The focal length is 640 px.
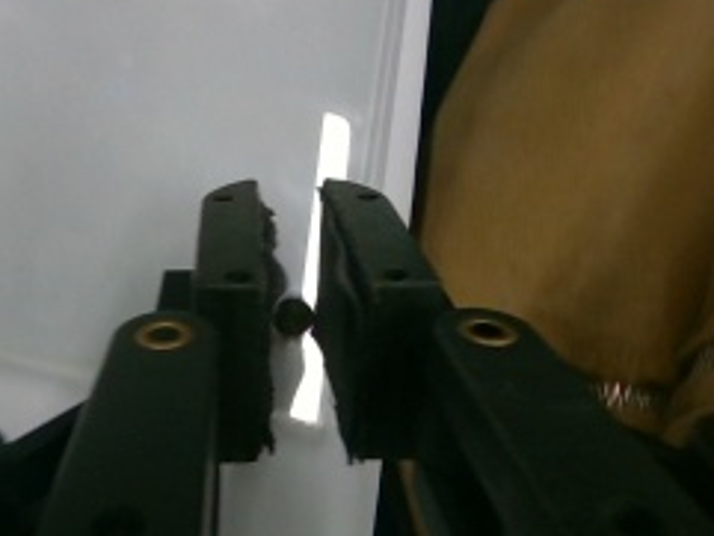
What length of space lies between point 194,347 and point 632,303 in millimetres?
138

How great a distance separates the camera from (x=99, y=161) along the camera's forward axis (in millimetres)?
121

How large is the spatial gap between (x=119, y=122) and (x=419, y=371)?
81mm

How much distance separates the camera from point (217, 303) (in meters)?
0.08

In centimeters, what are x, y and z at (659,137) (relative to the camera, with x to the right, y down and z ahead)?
(7.9, -3.5, 18.5)

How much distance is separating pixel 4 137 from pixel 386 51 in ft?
0.30

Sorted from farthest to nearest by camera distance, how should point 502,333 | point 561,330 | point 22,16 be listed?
1. point 561,330
2. point 22,16
3. point 502,333

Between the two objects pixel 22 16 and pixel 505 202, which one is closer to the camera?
pixel 22 16

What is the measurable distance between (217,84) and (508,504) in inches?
4.28

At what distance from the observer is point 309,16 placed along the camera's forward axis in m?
0.15

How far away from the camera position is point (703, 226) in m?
0.18

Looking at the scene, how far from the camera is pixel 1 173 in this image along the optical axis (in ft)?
0.37

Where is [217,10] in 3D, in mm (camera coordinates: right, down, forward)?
(-32, -60, 146)

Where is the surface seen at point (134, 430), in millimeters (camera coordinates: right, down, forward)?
(-21, 16, 59)

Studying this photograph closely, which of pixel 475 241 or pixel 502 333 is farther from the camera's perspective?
pixel 475 241

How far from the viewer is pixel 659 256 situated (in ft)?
0.59

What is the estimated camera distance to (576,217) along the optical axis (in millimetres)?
182

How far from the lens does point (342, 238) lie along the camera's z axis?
0.10 m

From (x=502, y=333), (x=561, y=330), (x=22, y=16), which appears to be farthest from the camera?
(x=561, y=330)

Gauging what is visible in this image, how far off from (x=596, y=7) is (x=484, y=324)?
16.1 centimetres

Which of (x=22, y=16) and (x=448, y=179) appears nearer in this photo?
(x=22, y=16)

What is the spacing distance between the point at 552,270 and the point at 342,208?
9.3cm

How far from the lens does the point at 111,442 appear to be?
0.06 metres
